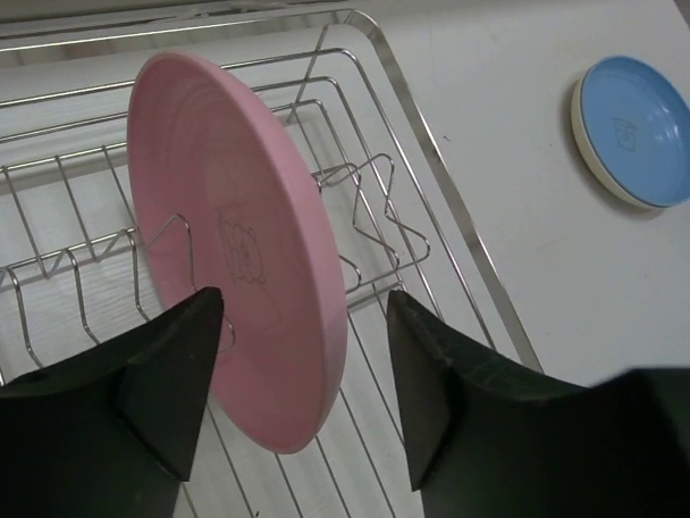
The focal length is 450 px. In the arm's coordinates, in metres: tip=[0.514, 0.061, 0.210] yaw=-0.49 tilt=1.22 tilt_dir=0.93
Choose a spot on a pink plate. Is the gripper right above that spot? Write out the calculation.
Pink plate: pixel (211, 159)
Going straight down, the gripper lands at: (300, 300)
Gap right in the image ≈ -0.027 m
Gap up in the image ≈ 0.076 m
Image right, in the arm's axes = (cos(yaw), sin(yaw)) = (cos(-0.49), sin(-0.49)) = (0.882, -0.471)
Image up, in the arm's axes = (-sin(yaw), cos(yaw)) = (0.471, 0.882)
Move = gap right × image right + gap up × image up = -0.027 × (0.882, -0.471) + 0.076 × (0.471, 0.882) = (0.012, 0.080) m
New position = tip + move = (0.514, 0.061) + (0.012, 0.080) = (0.526, 0.141) m
Length of the move = √(0.012² + 0.080²) = 0.081 m
Lined up (within 0.02 m)? 0.081 ≥ 0.02, so no
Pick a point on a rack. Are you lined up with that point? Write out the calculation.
Rack: pixel (35, 293)
Going straight down, the gripper lands at: (300, 300)
Gap right in the image ≈ -0.120 m
Gap up in the image ≈ 0.031 m
Image right, in the arm's axes = (cos(yaw), sin(yaw)) = (cos(-0.49), sin(-0.49)) = (0.882, -0.471)
Image up, in the arm's axes = (-sin(yaw), cos(yaw)) = (0.471, 0.882)
Move = gap right × image right + gap up × image up = -0.120 × (0.882, -0.471) + 0.031 × (0.471, 0.882) = (-0.091, 0.084) m
New position = tip + move = (0.514, 0.061) + (-0.091, 0.084) = (0.423, 0.145) m
Length of the move = √((-0.091)² + 0.084²) = 0.124 m
Lined up (within 0.02 m)? 0.124 ≥ 0.02, so no
